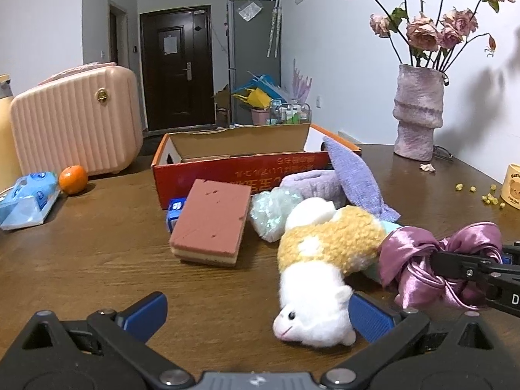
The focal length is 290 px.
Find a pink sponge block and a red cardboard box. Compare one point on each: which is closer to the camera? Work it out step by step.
Pink sponge block: pixel (208, 232), depth ≈ 29.1 cm
Red cardboard box: pixel (246, 144), depth ≈ 61.2 cm
Comparison: 29.1 < 61.2
Closer to the camera: pink sponge block
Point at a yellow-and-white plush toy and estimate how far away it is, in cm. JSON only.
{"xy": [327, 243], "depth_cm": 22.8}
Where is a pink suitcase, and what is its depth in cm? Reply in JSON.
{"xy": [81, 116], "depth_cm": 47.1}
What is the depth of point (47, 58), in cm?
183.9
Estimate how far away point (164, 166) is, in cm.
37.8
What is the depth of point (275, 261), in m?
0.31
